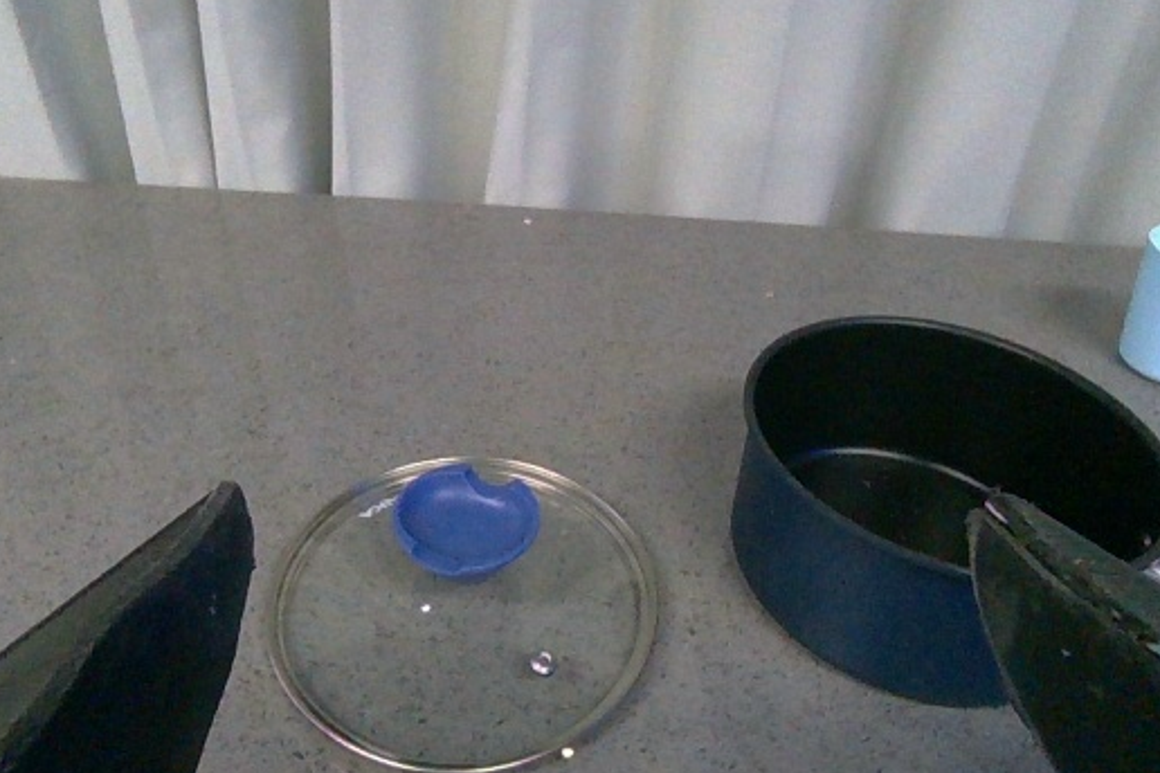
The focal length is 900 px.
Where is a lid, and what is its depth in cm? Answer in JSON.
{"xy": [464, 612], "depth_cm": 38.9}
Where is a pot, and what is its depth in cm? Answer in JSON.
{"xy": [889, 425], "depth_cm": 46.9}
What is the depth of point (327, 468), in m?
0.468
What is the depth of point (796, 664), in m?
0.371
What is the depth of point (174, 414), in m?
0.505
